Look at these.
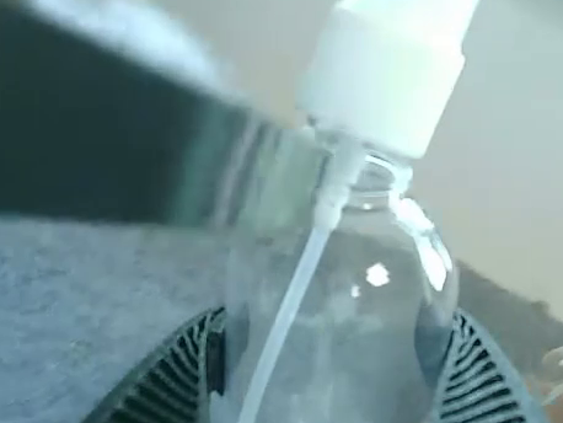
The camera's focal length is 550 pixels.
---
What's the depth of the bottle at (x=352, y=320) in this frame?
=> 0.090 m.
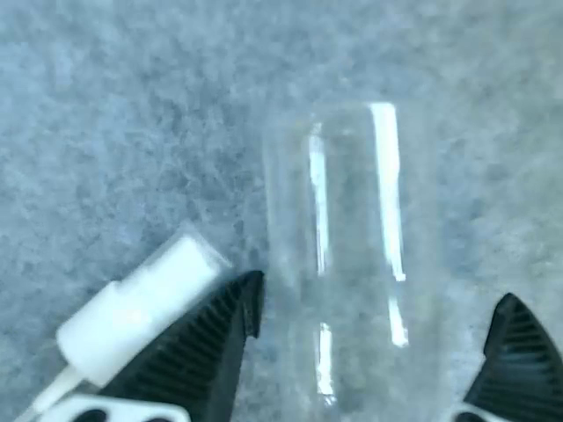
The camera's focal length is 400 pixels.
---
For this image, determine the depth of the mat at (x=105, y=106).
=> 0.110 m.
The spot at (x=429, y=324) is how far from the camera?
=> 0.123 m.
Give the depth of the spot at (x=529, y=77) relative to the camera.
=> 0.129 m.
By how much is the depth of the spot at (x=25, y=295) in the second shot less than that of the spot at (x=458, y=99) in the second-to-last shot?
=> 0.330 m.
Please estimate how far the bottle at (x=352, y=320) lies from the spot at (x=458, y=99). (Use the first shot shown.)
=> 0.386 m.
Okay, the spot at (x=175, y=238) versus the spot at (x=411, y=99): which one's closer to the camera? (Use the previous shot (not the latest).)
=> The spot at (x=411, y=99).
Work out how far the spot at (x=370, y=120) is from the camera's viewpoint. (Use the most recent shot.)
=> 0.121 m.
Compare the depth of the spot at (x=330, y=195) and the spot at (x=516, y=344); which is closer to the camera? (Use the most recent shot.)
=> The spot at (x=516, y=344).
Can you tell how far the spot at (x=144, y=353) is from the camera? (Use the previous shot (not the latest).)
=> 0.280 m.
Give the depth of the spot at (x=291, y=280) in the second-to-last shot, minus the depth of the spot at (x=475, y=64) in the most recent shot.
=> -0.030 m.
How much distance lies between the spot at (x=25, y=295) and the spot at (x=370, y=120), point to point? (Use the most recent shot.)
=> 0.109 m.
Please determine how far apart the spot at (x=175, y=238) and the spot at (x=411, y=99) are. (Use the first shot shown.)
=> 0.296 m.
